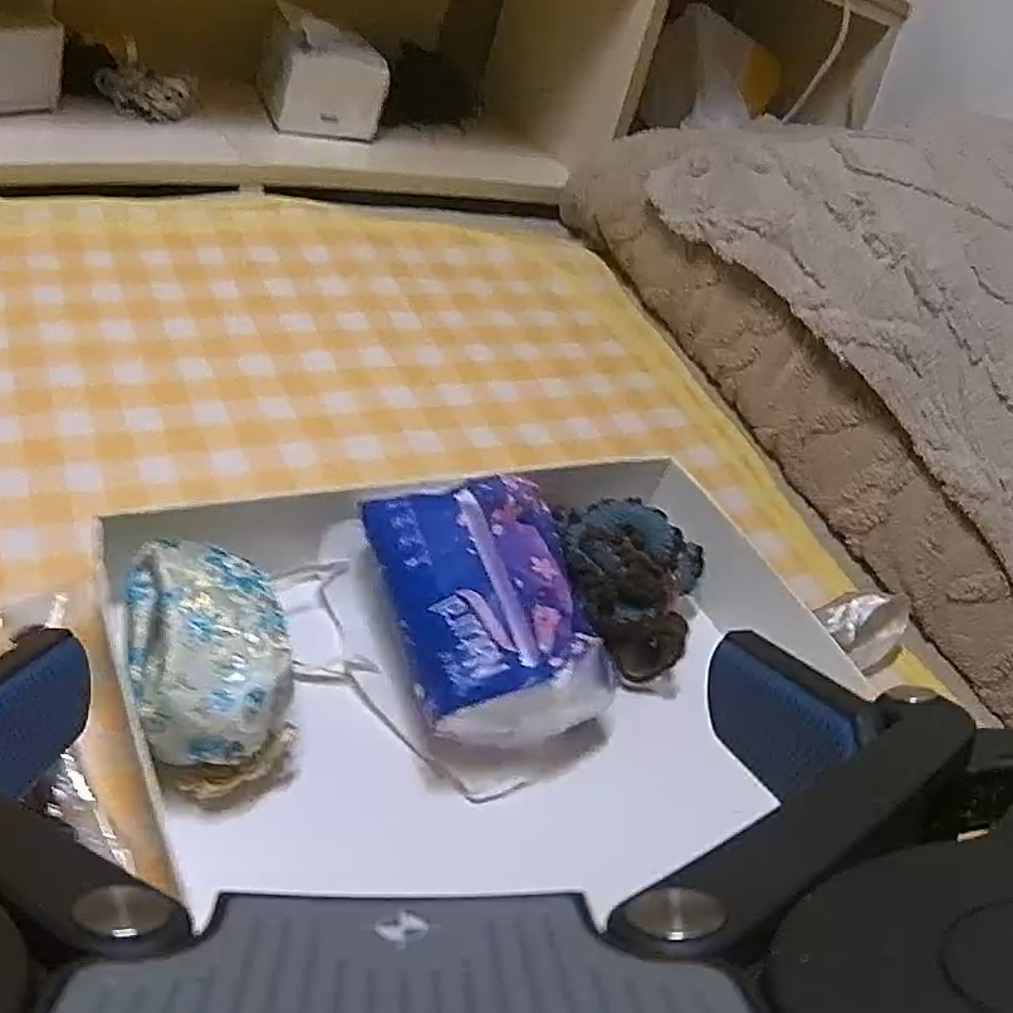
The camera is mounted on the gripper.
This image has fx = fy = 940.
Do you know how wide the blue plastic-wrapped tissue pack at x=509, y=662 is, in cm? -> around 7.6 centimeters
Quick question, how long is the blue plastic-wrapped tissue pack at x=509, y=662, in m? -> around 0.119 meters
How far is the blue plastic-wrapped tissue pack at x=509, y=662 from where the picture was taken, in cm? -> around 36.2 centimeters
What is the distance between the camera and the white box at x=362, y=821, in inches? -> around 13.7 inches
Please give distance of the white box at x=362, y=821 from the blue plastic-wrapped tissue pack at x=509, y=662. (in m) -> around 0.087 meters
